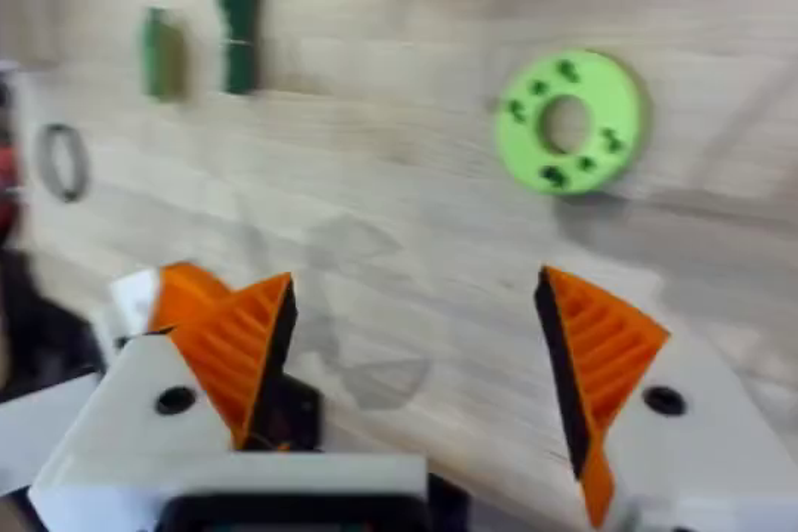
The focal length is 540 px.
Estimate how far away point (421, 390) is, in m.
0.473
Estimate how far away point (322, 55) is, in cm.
45.9
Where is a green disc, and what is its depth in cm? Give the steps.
Pixel: (578, 73)
Opposite edges: (497, 122), (643, 122)
Apparent size = 643 − 497 = 146 px
Real size ≈ 9.0 cm
Distance from the camera = focal length × real size ÷ apparent size = 540 × 9.0 ÷ 146 = 33.3 cm
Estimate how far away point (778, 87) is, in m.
0.287
